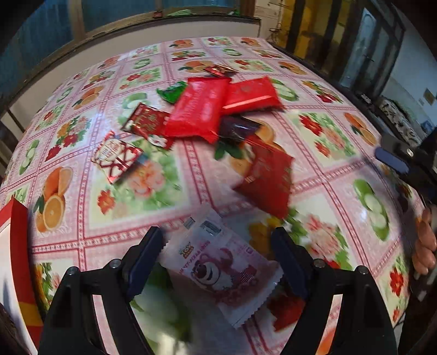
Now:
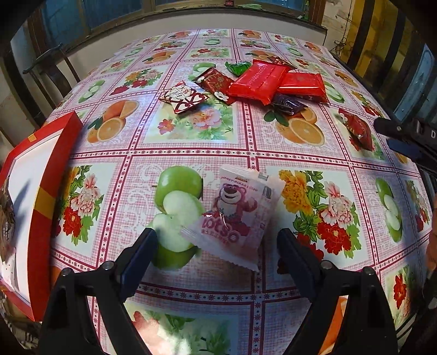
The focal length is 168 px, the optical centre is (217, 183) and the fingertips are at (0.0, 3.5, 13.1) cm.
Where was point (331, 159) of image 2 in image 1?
[302, 182]
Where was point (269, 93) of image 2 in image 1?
[213, 122]
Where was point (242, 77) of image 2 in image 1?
[177, 107]
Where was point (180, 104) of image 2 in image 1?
[112, 168]
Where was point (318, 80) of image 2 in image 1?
[267, 85]
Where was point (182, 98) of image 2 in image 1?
[113, 158]
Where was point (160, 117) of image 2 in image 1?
[97, 189]
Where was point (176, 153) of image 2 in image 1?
[126, 238]
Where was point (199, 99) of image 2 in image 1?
[132, 156]
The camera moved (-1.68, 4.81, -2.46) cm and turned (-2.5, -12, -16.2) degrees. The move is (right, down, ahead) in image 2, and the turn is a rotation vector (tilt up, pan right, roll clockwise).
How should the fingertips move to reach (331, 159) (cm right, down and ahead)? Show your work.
In image 1: (302, 182)
Lens distortion: too large to triangulate
Estimated depth: about 15.4 cm
Right of the camera: about 12.7 cm
Down from the camera: about -2.7 cm
From the fingertips = (right, down, depth) - fingertips = (12.7, -2.7, 15.4) - (0.0, 3.5, 13.1) = (12.7, -6.2, 2.3) cm
Between the fingers? no
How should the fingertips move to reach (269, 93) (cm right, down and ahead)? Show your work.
In image 1: (213, 122)
Lens distortion: too large to triangulate
Estimated depth: about 16.8 cm
Right of the camera: about 6.1 cm
Down from the camera: about -10.5 cm
From the fingertips = (right, down, depth) - fingertips = (6.1, -10.5, 16.8) - (0.0, 3.5, 13.1) = (6.1, -14.0, 3.7) cm
Between the fingers? no
